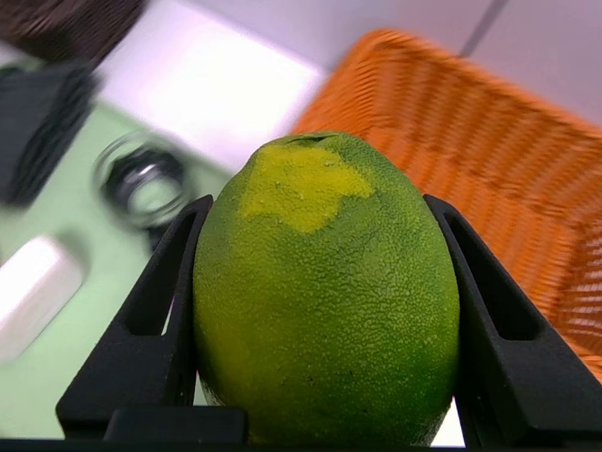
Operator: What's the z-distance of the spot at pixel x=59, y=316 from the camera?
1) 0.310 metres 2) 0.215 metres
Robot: 1
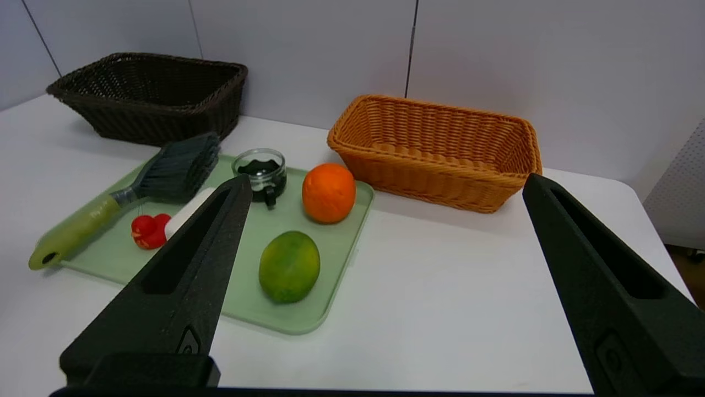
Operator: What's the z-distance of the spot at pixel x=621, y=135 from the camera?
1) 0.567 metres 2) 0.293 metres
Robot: 1
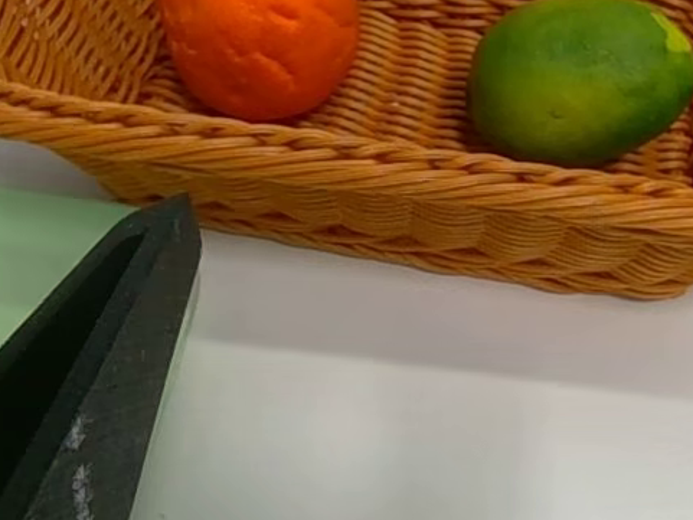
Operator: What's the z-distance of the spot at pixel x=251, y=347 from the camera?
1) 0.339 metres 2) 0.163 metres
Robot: 1
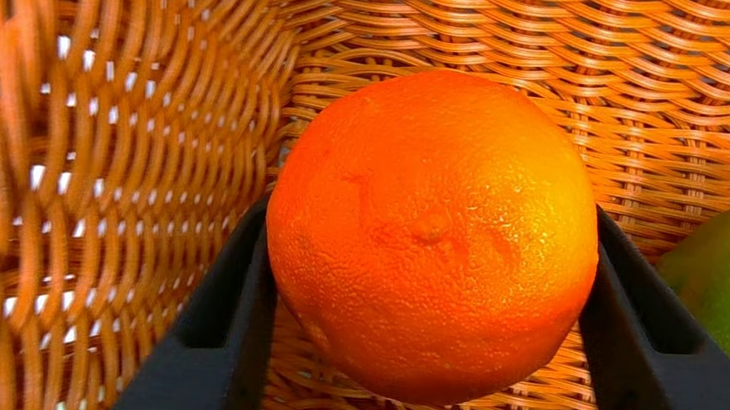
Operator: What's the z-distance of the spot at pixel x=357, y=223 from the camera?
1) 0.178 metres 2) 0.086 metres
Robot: 2
